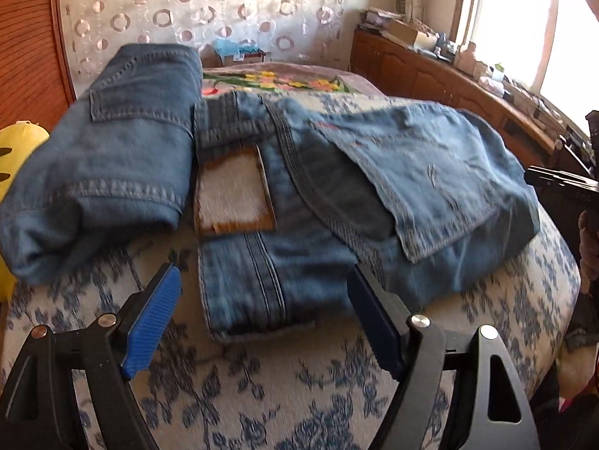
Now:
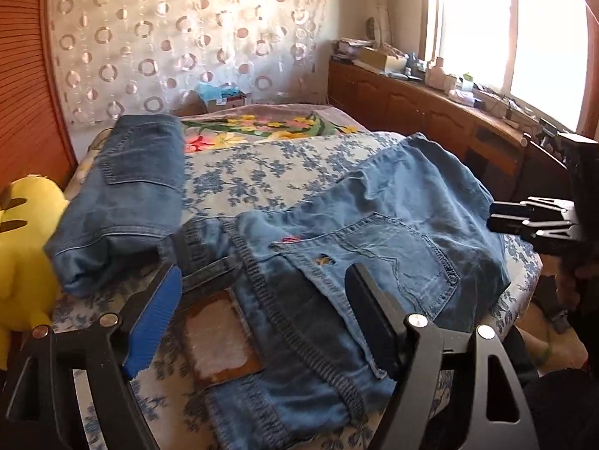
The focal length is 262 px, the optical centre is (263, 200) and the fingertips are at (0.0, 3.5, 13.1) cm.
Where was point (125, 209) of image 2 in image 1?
[107, 155]
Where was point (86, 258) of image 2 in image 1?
[44, 229]
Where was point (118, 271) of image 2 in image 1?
[94, 250]
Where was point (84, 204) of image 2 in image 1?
[53, 149]
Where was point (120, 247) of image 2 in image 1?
[94, 214]
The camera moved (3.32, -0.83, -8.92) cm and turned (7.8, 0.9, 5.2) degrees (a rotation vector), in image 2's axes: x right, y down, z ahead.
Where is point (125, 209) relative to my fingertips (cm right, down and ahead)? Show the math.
Same point in image 1: (107, 155)
Lens distortion: large, but it mostly cancels out here
With the camera's turn undone = (107, 155) rotated by (-7.8, -0.9, -5.2) degrees = (101, 205)
Disparity in x = 101 - 125 = -24 px
Pixels from centre = 101 - 263 = -162 px
Depth = (focal length * move right - pixels from centre * move ahead) / disparity = (262 * 3.32 - (-162) * (-8.92)) / (-24) = (869.84 - 1445.04) / (-24) = -575.2 / (-24) = 24.0 cm
Right of the camera: about -14.0 cm
Down from the camera: about 0.9 cm
From the fingertips = (right, down, depth) - fingertips = (-14.0, 0.9, 24.0) - (0.0, 3.5, 13.1) = (-14.0, -2.6, 10.9) cm
Between the fingers? no
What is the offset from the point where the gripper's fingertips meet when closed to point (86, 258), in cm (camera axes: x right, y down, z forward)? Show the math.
Same point in image 1: (44, 229)
Lens distortion: too large to triangulate
Depth by eye: about 20.0 cm
Right of the camera: about -16.6 cm
Down from the camera: about 5.4 cm
From the fingertips = (right, down, depth) - fingertips = (-16.6, 5.4, 20.0) - (0.0, 3.5, 13.1) = (-16.6, 1.9, 6.9) cm
Between the fingers? no
